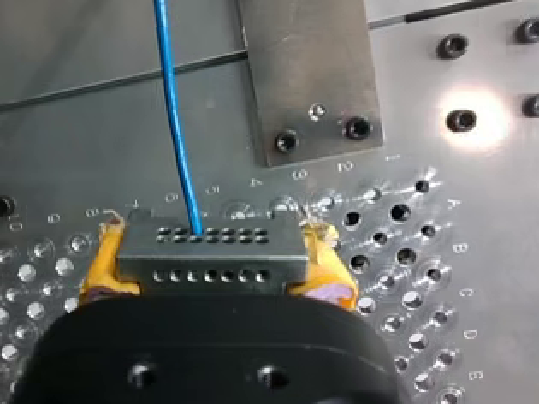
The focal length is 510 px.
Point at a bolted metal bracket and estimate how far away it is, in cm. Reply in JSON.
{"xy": [307, 77], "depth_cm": 22.4}
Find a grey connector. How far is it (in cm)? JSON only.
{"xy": [209, 252], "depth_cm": 11.3}
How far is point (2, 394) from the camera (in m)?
0.274
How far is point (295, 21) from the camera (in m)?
0.225
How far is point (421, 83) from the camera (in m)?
0.223
